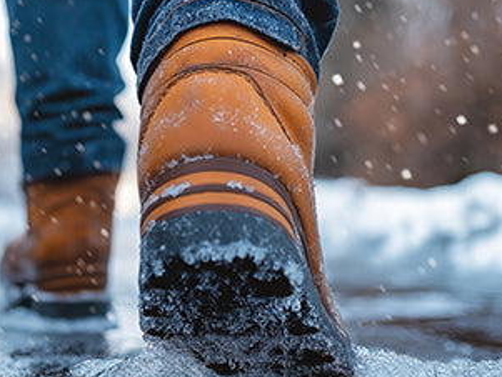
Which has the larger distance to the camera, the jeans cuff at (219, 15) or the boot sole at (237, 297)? The jeans cuff.
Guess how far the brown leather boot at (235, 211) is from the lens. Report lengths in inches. 17.7 inches.
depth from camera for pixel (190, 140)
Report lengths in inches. 19.0 inches.
